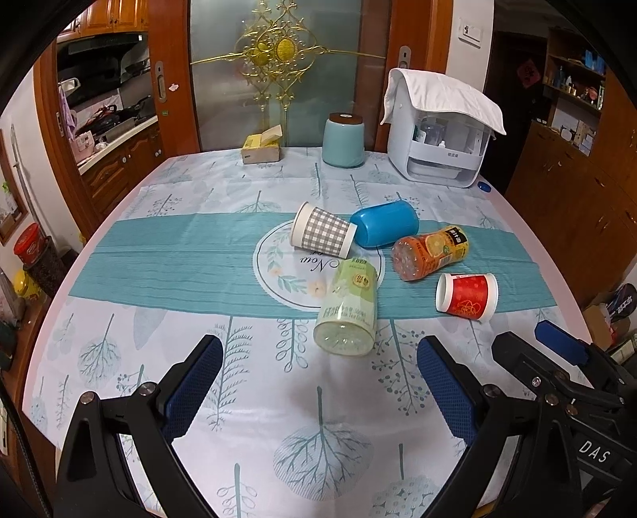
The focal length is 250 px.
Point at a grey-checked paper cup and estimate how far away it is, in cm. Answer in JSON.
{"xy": [317, 231], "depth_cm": 33.7}
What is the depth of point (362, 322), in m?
0.232
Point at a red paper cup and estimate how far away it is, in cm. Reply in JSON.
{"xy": [461, 295], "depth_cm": 27.6}
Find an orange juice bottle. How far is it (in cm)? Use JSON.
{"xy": [417, 256], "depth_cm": 31.0}
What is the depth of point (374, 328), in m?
0.243
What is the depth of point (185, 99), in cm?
55.4
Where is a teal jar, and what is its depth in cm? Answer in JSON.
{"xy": [343, 137], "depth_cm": 54.0}
